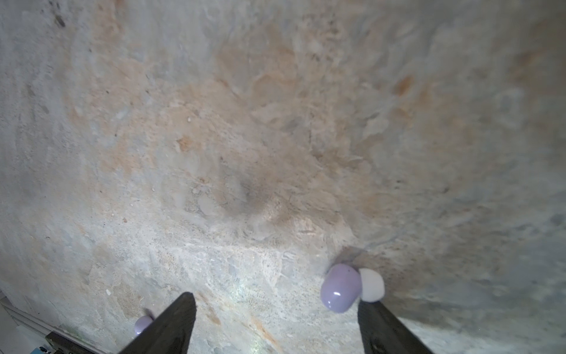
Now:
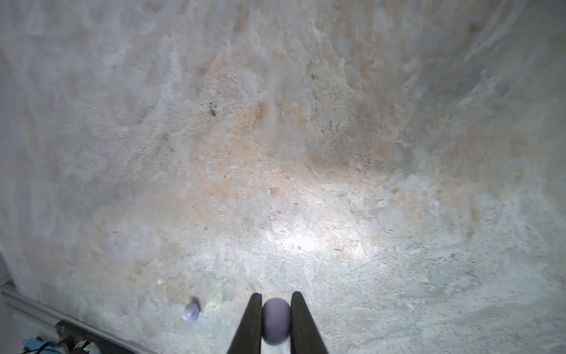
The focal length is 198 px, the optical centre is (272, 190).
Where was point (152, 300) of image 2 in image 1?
[111, 312]
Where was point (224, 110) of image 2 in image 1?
[71, 9]
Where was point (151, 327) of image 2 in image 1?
[121, 340]
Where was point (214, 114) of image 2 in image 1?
[63, 23]
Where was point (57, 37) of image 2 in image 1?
out of view
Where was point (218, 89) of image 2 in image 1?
out of view
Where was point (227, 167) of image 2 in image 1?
[113, 118]
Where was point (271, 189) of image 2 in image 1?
[180, 142]
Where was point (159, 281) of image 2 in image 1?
[108, 292]
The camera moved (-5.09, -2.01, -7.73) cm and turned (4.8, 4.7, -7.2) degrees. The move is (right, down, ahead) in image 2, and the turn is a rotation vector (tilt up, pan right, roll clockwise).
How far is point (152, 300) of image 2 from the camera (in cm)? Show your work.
Same point in image 1: (111, 312)
Lens distortion: small, but non-square pixels can throw off triangulation
Depth by eye ≈ 27.5 cm
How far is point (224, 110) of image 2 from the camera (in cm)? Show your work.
Same point in image 1: (71, 9)
Lens distortion: small, but non-square pixels can throw off triangulation
Depth by eye ≈ 17.0 cm
